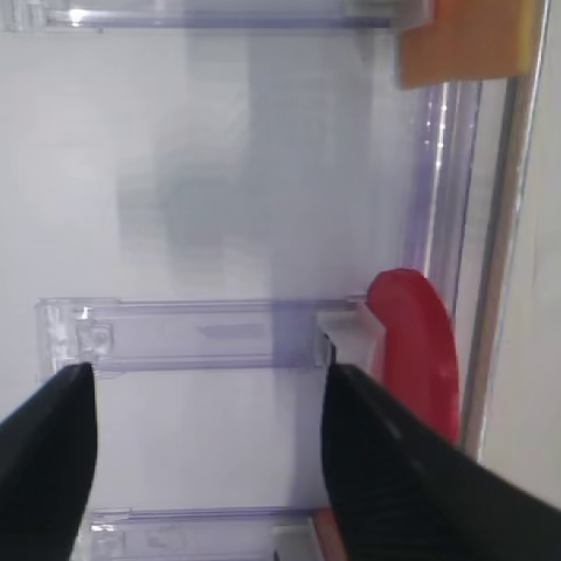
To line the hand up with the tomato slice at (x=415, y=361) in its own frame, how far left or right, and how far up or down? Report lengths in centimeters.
7.3 to the right and 3.9 down
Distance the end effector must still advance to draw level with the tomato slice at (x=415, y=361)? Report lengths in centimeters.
7.2
